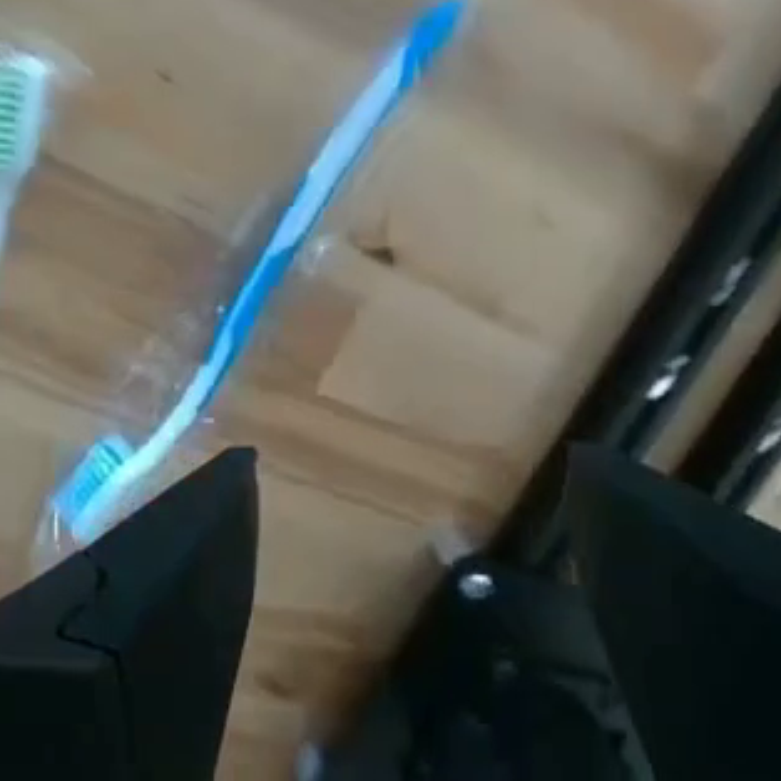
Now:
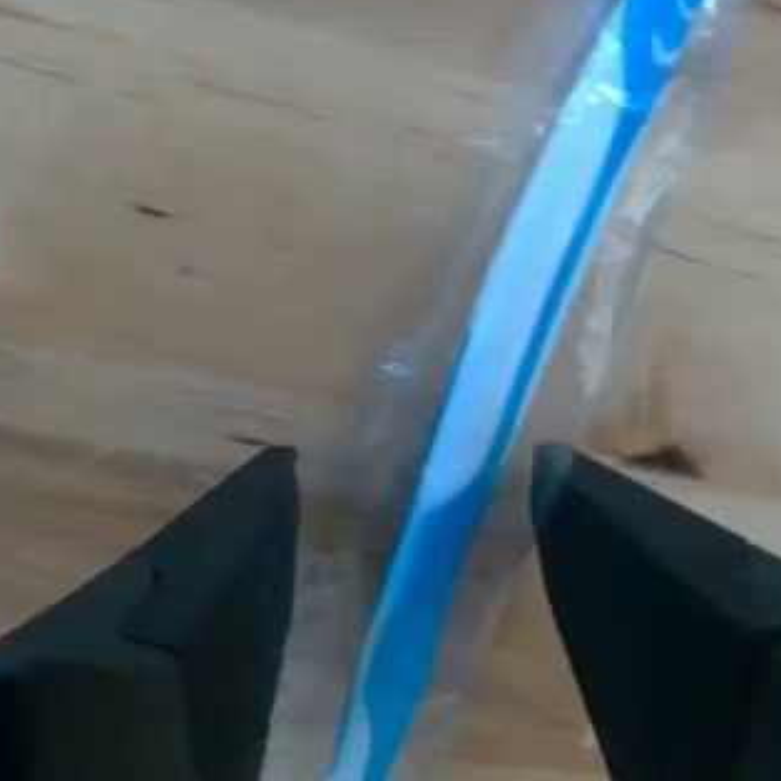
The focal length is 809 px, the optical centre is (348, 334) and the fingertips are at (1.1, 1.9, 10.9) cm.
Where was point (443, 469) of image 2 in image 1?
[281, 236]
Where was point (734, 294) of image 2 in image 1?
[429, 183]
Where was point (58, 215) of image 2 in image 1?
[127, 69]
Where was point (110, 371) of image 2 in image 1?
[134, 152]
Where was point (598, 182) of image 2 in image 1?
[380, 115]
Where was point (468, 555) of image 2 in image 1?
[282, 280]
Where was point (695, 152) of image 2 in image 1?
[426, 113]
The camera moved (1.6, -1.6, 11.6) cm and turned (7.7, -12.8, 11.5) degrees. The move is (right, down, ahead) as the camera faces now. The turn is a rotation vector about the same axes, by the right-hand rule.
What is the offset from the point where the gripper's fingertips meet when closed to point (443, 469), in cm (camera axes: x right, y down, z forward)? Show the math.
Same point in image 1: (281, 236)
Lens distortion: small
Corrected for the turn = (281, 236) rotated by (-7.7, 12.8, -11.5) degrees = (454, 342)
Shift in y = 342 - 469 = -127 px
Pixels from centre = 342 - 334 = 8 px
Depth = (focal length * move down - pixels from centre * move ahead) / shift = (809 * (-1.6) - 8 * 11.6) / (-127) = (-1294.4 - 92.8) / (-127) = -1387.2 / (-127) = 10.9 cm
Right of the camera = (x - centre x) * depth / focal length = (443 - 348) * 10.9 / 809 = 1.3 cm
Down from the camera = (y - centre y) * depth / focal length = (469 - 334) * 10.9 / 809 = 1.8 cm
From the fingertips = (right, down, depth) - fingertips = (1.3, 1.8, 10.9) - (1.1, 1.9, 10.9) = (0.2, -0.1, 0.0) cm
Between the fingers? yes
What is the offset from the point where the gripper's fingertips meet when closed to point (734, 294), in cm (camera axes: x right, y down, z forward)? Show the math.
Same point in image 1: (429, 183)
Lens distortion: small
Corrected for the turn = (429, 183) rotated by (-7.7, 12.8, -11.5) degrees = (592, 257)
Shift in x = 592 - 734 = -142 px
Pixels from centre = 592 - 348 = 244 px
Depth = (focal length * move right - pixels from centre * move ahead) / shift = (809 * 1.6 - 244 * 11.6) / (-142) = (1294.4 - 2830.4) / (-142) = -1536 / (-142) = 10.8 cm
Right of the camera = (x - centre x) * depth / focal length = (734 - 348) * 10.8 / 809 = 5.2 cm
Down from the camera = (y - centre y) * depth / focal length = (294 - 334) * 10.8 / 809 = -0.5 cm
From the fingertips = (right, down, depth) - fingertips = (5.2, -0.5, 10.8) - (1.1, 1.9, 10.9) = (4.1, -2.4, -0.1) cm
Between the fingers? no
